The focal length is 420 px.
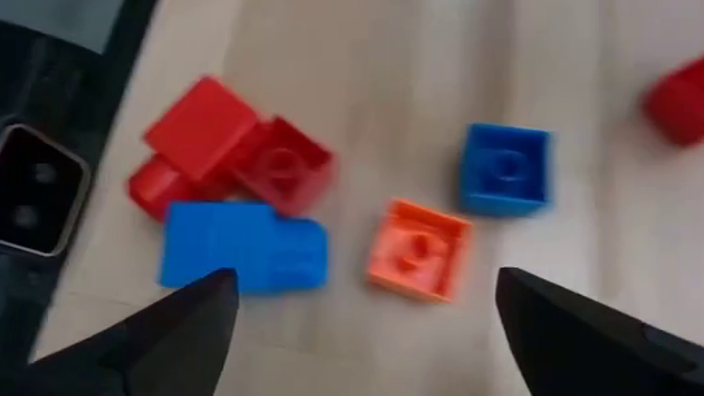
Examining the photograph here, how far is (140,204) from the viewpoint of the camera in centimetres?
15.7

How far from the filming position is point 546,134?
171 mm

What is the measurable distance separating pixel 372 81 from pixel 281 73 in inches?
1.72

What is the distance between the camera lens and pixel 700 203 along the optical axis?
0.612 feet

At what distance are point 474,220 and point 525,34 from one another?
100 mm

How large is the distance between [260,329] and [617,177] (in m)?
0.17

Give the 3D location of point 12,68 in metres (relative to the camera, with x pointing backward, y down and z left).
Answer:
(-0.167, -0.054, 0.141)

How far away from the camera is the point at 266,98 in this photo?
0.20 m

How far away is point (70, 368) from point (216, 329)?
0.116ft

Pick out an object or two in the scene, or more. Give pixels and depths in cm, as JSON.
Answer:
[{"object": "orange cube", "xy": [418, 251], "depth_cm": 16.1}, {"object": "blue block", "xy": [243, 251], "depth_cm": 14.6}]

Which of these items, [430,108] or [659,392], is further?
[430,108]

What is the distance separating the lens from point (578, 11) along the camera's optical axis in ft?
0.71

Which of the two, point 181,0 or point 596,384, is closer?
point 596,384

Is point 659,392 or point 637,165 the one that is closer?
point 659,392

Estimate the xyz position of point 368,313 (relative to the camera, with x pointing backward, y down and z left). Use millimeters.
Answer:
(-168, 47, -6)

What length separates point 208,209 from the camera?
0.15 meters

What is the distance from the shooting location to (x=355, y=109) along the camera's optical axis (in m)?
0.20

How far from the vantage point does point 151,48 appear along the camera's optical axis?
8.12 inches
